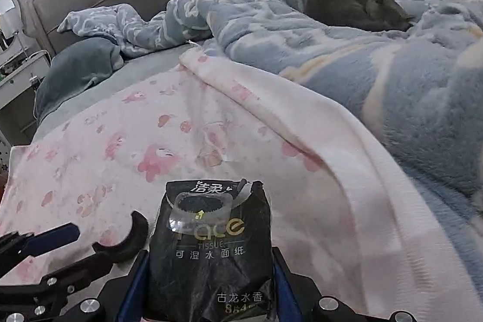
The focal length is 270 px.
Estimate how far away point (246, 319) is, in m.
0.09
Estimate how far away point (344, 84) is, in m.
0.15
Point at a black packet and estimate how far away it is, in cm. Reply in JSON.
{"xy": [210, 244], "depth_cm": 11.0}
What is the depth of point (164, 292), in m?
0.10
